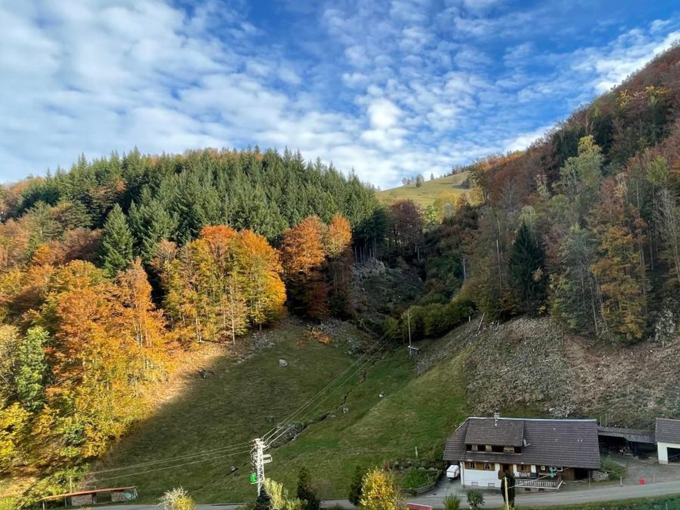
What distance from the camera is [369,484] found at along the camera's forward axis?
28.8 m

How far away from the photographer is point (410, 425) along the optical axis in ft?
142

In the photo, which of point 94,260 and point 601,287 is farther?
point 94,260

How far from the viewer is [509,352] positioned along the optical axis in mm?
47739

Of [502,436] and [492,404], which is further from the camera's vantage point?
[492,404]

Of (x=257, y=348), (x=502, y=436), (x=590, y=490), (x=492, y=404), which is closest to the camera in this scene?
(x=590, y=490)

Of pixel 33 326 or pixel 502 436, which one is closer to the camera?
pixel 502 436

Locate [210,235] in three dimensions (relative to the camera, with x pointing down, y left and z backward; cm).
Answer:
(-236, 1856, -7346)

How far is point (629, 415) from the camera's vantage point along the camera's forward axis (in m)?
33.6

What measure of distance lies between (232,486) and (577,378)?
3405 centimetres

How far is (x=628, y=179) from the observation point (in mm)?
46930

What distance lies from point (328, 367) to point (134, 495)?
91.2ft

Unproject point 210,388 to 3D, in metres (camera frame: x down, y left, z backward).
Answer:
(16.92, 15.25, -57.91)

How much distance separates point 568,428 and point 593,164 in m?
40.2

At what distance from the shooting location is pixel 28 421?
4878 centimetres

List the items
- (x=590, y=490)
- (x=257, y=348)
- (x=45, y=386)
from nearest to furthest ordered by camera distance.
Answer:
(x=590, y=490), (x=45, y=386), (x=257, y=348)

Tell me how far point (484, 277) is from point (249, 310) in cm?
3530

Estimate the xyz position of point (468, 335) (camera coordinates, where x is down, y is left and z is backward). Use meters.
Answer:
(11.22, -17.93, -57.66)

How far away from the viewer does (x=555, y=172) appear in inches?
2967

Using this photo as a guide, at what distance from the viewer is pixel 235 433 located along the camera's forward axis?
4992 cm

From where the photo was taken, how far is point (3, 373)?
167 feet

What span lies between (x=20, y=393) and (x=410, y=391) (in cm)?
3972

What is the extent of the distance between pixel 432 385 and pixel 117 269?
4895cm
